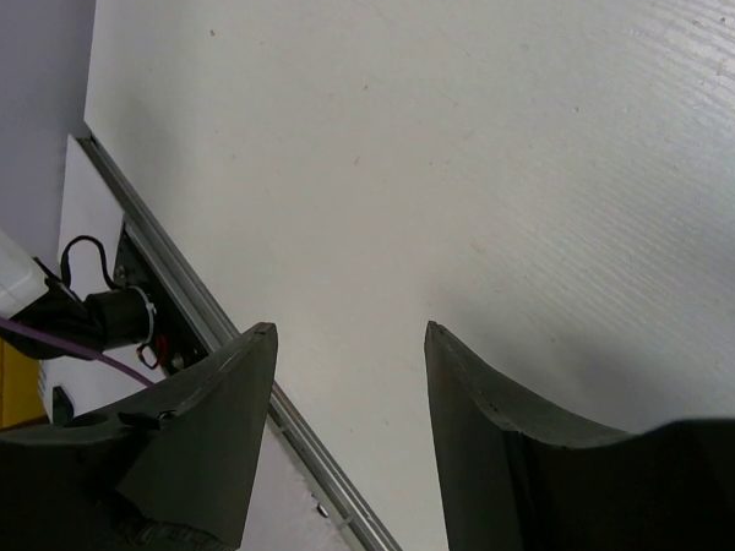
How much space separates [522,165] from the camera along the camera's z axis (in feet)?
0.781

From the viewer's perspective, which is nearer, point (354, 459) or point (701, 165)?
point (701, 165)

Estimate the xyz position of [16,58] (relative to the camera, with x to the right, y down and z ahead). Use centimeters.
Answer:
(-41.7, -25.8, 56.9)

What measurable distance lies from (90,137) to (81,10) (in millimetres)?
149

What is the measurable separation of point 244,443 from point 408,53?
0.238 metres

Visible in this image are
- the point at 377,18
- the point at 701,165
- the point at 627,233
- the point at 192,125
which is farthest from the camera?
the point at 192,125

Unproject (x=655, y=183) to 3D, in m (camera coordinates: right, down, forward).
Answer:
(0.121, -0.039, 0.200)

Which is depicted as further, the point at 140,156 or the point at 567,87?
the point at 140,156

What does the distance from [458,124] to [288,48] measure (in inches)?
6.17

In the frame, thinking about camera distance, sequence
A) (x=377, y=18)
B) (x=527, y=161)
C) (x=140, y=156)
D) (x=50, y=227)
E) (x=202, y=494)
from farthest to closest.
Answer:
(x=50, y=227)
(x=140, y=156)
(x=377, y=18)
(x=527, y=161)
(x=202, y=494)

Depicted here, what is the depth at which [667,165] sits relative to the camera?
0.196 m

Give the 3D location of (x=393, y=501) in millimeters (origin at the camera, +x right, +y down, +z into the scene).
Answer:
(18, 157, 330)

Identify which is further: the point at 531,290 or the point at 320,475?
the point at 320,475

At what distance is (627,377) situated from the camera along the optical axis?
21.7 cm

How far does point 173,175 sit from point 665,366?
44.8cm

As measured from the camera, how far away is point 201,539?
8.5cm

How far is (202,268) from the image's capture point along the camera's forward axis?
1.525ft

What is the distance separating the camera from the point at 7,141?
0.619m

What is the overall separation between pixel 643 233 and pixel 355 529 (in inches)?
11.55

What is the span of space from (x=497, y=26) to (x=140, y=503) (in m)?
0.251

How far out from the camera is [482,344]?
26.7 cm

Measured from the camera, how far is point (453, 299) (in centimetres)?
27.5

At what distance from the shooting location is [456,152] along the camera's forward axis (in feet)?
0.860
